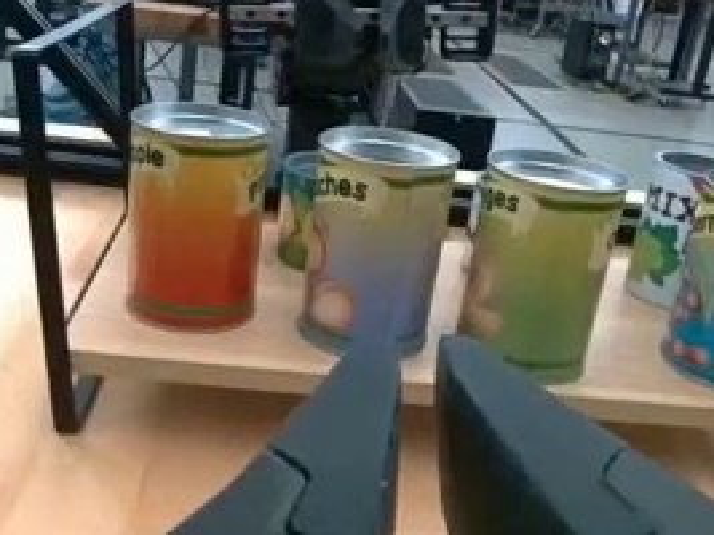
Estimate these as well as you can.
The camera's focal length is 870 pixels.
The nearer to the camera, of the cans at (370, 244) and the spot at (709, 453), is the cans at (370, 244).
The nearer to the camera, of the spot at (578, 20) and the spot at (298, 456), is the spot at (298, 456).
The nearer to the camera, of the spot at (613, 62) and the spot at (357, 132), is the spot at (357, 132).
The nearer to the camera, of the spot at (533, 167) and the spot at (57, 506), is the spot at (57, 506).
